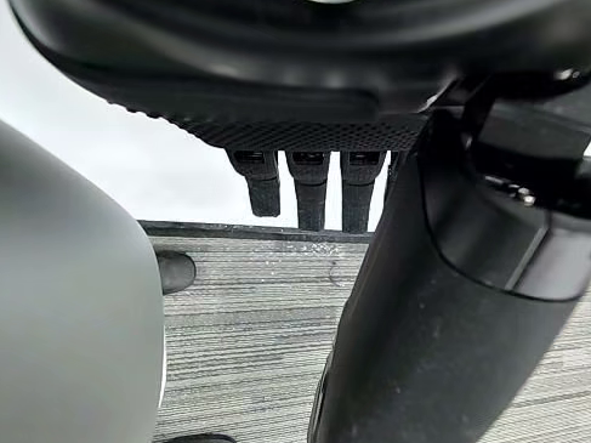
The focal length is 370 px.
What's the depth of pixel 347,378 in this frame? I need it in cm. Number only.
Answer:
7.8
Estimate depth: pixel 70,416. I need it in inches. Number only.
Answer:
4.0
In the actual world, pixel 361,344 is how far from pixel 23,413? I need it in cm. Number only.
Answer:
7.9
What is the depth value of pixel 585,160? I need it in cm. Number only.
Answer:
5.7
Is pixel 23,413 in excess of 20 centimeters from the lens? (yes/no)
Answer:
no
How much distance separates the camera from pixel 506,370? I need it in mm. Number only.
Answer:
61
